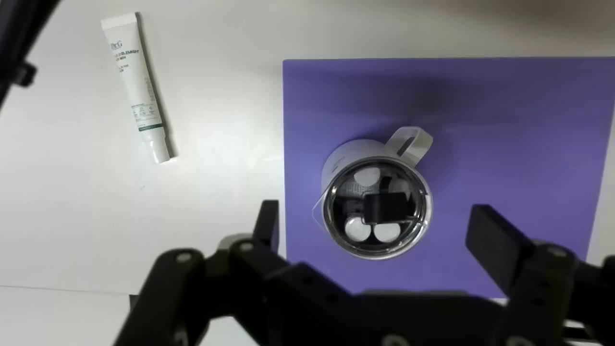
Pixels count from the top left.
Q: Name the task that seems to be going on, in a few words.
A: Picking up or placing a mug
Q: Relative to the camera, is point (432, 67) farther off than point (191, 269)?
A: yes
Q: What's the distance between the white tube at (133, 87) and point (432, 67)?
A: about 29.0 centimetres
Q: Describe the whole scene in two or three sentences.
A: A white mug with a shiny rim sits on a purple mat, with a black item and some white round shapes visible at its top. A slim white tube lies on the pale surface to the left. Black gripper fingers reach in from the bottom of the view.
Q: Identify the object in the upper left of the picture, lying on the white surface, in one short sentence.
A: It is a small white squeeze tube with a dark green band near its cap.
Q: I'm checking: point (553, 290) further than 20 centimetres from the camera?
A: no
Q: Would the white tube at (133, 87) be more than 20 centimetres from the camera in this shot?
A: yes
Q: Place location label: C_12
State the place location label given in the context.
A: C_12
